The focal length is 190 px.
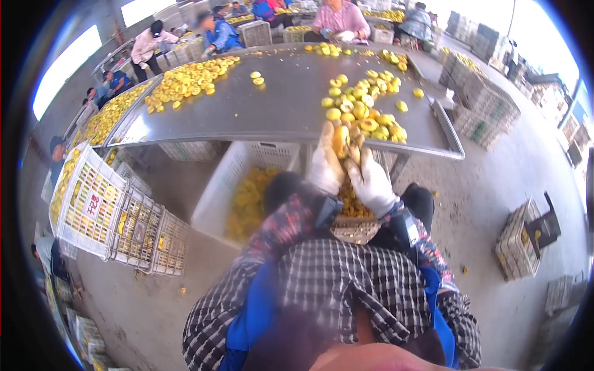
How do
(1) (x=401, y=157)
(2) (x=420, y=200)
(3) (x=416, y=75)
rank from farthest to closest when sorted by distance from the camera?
(3) (x=416, y=75) > (1) (x=401, y=157) > (2) (x=420, y=200)

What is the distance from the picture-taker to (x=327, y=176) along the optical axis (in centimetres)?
35.7

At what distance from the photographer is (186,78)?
1.072 meters

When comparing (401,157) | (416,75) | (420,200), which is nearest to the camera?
(420,200)

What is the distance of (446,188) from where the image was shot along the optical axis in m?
1.010

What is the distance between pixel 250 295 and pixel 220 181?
80.0 cm

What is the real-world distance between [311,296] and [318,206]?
189 millimetres

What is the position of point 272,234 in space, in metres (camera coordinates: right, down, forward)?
(-0.080, 0.088, 0.358)

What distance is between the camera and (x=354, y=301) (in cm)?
20.2

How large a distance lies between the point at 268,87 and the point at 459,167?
139.0cm

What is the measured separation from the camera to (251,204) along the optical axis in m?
0.969

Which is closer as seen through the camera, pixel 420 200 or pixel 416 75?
pixel 420 200

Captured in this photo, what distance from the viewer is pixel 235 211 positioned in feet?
3.141

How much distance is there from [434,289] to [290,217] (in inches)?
11.39

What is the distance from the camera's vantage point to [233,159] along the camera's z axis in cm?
92.7

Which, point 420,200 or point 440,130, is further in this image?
point 440,130

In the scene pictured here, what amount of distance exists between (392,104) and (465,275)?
1.032 metres

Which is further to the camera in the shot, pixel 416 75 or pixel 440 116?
pixel 416 75

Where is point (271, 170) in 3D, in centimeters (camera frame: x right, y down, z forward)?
(-24.7, -11.2, 108.6)

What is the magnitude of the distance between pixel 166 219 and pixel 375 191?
100.3cm

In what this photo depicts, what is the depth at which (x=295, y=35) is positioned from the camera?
85.55 inches

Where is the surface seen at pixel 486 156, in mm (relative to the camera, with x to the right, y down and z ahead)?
(1482, -280, 1099)

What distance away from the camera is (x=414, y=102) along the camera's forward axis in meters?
0.820
